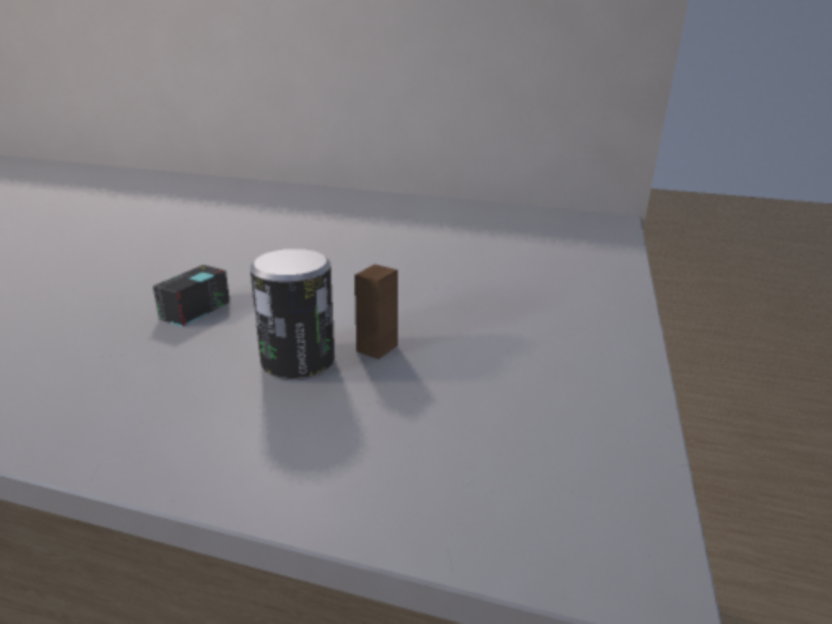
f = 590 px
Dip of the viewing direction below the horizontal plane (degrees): 26
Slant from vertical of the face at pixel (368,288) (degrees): 1
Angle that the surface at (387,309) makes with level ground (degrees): 90
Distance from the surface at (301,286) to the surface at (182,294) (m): 0.20
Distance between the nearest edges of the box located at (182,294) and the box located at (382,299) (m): 0.20
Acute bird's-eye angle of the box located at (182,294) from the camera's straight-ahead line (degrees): 27
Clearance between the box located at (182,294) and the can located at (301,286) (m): 0.12
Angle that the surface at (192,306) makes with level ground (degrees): 90
